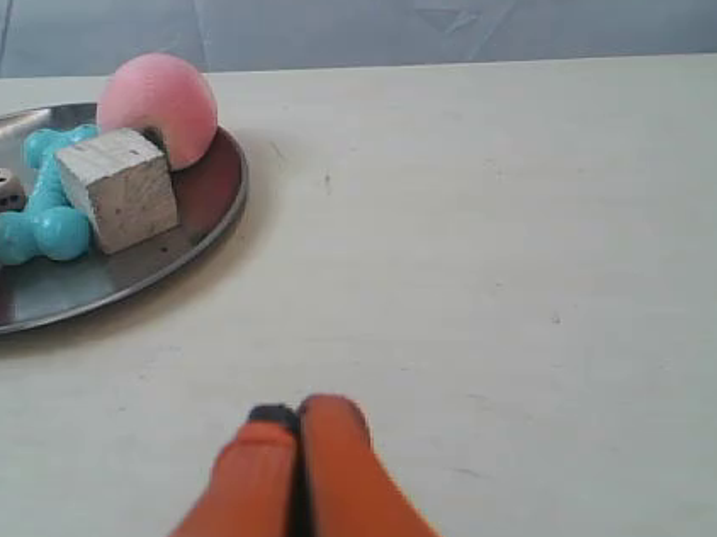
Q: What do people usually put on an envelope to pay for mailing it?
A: A postage stamp
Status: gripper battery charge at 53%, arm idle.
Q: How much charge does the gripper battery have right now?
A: 53%
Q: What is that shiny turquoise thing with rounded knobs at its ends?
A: It looks like a toy bone.
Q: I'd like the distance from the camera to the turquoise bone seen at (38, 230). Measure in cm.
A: 46.6 cm.
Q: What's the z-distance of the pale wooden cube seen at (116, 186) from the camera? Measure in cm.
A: 46.0 cm.
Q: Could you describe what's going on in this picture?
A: A round metal plate holding a few small objects, including a pink ball, a pale block and a turquoise bone shape, sits at the left of a light-coloured table. The rest of the tabletop is empty, and orange gripper tips poke in from the bottom edge.
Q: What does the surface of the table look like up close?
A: It is pale and mostly plain, with a few small dark marks and scuffs.
